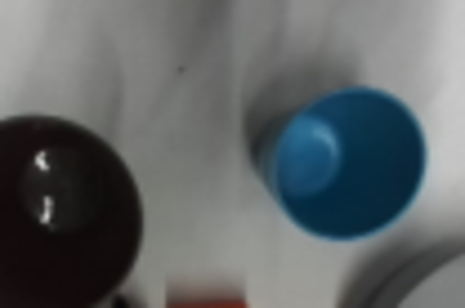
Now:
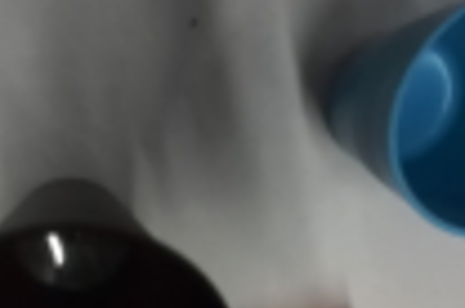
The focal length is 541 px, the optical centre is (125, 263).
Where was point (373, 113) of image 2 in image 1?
[273, 150]
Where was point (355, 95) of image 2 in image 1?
[269, 141]
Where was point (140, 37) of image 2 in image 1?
[143, 71]
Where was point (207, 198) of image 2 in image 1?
[163, 191]
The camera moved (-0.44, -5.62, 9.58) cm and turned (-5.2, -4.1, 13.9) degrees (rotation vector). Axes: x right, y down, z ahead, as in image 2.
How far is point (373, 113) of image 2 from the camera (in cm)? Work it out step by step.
Match in image 1: (273, 150)
Lens distortion: small
With the camera's turn undone = (273, 150) rotated by (5.2, 4.1, -13.9) degrees = (280, 56)
Shift in x = 280 - 373 = -93 px
Pixels from centre = 280 - 125 = 155 px
Depth = (focal length * move right - pixels from centre * move ahead) / shift = (541 * (-0.44) - 155 * 9.58) / (-93) = (-238.04 - 1484.9) / (-93) = -1722.94 / (-93) = 18.5 cm
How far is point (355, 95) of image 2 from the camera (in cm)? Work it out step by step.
Match in image 1: (269, 141)
Lens distortion: small
With the camera's turn undone = (269, 141) rotated by (5.2, 4.1, -13.9) degrees = (274, 48)
Shift in x = 274 - 355 = -81 px
Pixels from centre = 274 - 125 = 149 px
Depth = (focal length * move right - pixels from centre * move ahead) / shift = (541 * (-0.44) - 149 * 9.58) / (-81) = (-238.04 - 1427.42) / (-81) = -1665.46 / (-81) = 20.6 cm
